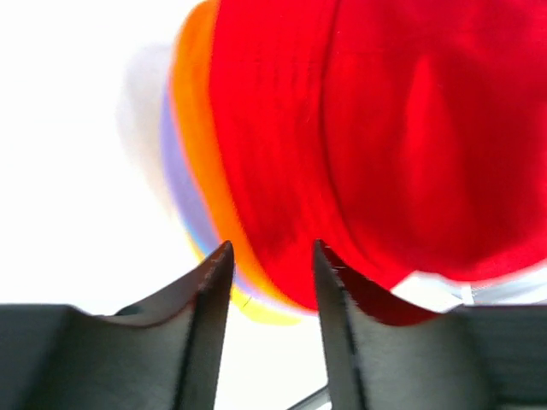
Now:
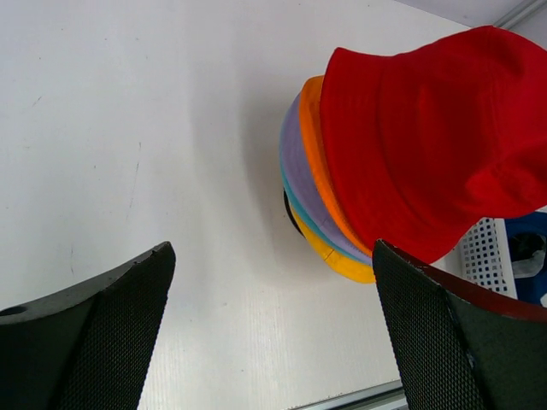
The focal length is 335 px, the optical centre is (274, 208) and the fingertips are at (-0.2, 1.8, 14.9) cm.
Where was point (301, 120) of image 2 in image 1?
[177, 103]
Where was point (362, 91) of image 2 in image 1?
[293, 53]
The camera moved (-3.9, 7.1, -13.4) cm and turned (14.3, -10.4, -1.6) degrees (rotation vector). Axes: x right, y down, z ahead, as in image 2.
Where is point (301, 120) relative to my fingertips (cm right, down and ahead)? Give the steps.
Same point in image 1: (177, 103)
Lens distortion: small
Without the rotation = (177, 103) rotated by (-14.3, 10.4, 1.6) degrees = (245, 190)
Disparity in y = 190 - 120 = 70 px
Pixels from centre = 190 - 208 = -18 px
Depth = (focal length · move down - pixels from centre · move ahead) / disparity = (335 · 7.1 - (-18) · (-13.4)) / 70 = (2378.5 - 241.2) / 70 = 2137.3 / 70 = 30.5 cm
Right of the camera = (x - centre x) · depth / focal length = (301 - 274) · 30.5 / 335 = 2.5 cm
Down from the camera = (y - centre y) · depth / focal length = (120 - 208) · 30.5 / 335 = -8.0 cm
Offset = (right, down, depth) - fingertips = (2.5, -8.0, 30.5) - (-0.2, 1.8, 14.9) = (2.7, -9.8, 15.6) cm
Between the fingers? no
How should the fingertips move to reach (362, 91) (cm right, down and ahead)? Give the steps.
Same point in image 1: (293, 53)
Lens distortion: small
Without the rotation = (293, 53) rotated by (-14.3, 10.4, 1.6) degrees = (355, 145)
Disparity in y = 145 - 91 = 54 px
Pixels from centre = 145 - 208 = -63 px
Depth = (focal length · move down - pixels from centre · move ahead) / disparity = (335 · 7.1 - (-63) · (-13.4)) / 54 = (2378.5 - 844.2) / 54 = 1534.3 / 54 = 28.4 cm
Right of the camera = (x - centre x) · depth / focal length = (362 - 274) · 28.4 / 335 = 7.5 cm
Down from the camera = (y - centre y) · depth / focal length = (91 - 208) · 28.4 / 335 = -9.9 cm
Offset = (right, down, depth) - fingertips = (7.5, -9.9, 28.4) - (-0.2, 1.8, 14.9) = (7.7, -11.7, 13.5) cm
Between the fingers? no
